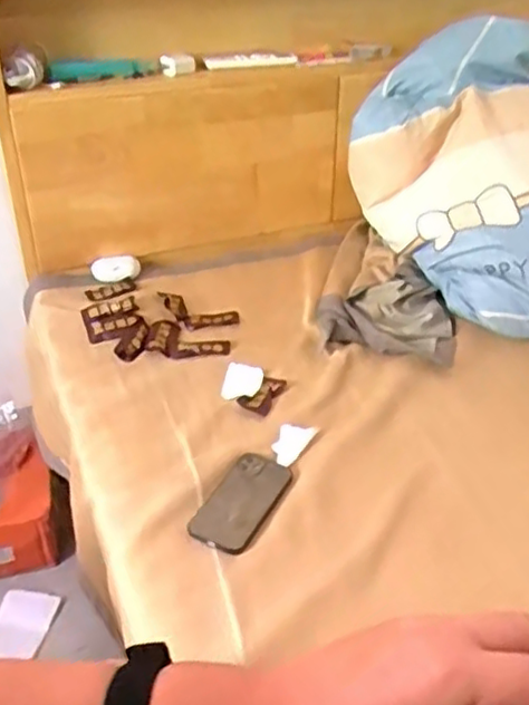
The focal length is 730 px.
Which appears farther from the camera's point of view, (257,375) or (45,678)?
(257,375)

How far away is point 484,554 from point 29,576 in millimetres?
822

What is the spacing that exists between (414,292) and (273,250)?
0.300 meters

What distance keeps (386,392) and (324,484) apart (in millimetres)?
209

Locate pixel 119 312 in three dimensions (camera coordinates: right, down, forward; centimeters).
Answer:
(-22.9, -6.3, 117.1)

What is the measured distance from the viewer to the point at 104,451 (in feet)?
3.160

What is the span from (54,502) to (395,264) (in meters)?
0.727

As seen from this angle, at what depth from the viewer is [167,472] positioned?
91.4 cm

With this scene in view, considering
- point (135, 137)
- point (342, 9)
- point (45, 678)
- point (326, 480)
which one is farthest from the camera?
point (342, 9)

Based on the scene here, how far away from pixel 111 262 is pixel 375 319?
47.3 cm

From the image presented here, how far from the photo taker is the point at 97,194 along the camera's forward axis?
122.0 centimetres

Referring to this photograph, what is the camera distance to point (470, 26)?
118.8 centimetres

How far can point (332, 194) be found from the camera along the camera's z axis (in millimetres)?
1376

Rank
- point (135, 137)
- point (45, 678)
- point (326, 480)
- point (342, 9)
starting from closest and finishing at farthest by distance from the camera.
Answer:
point (45, 678) < point (326, 480) < point (135, 137) < point (342, 9)

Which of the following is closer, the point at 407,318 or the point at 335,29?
the point at 407,318

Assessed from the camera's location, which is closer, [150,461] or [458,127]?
[150,461]

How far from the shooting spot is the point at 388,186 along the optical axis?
1.201 m

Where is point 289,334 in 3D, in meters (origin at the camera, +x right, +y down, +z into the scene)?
(0.039, -0.029, 1.141)

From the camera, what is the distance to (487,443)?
935mm

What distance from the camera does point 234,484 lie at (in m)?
0.893

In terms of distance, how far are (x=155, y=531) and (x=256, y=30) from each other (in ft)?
2.946

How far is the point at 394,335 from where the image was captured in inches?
44.57

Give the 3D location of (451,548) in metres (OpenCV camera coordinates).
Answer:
(0.212, 0.222, 0.829)
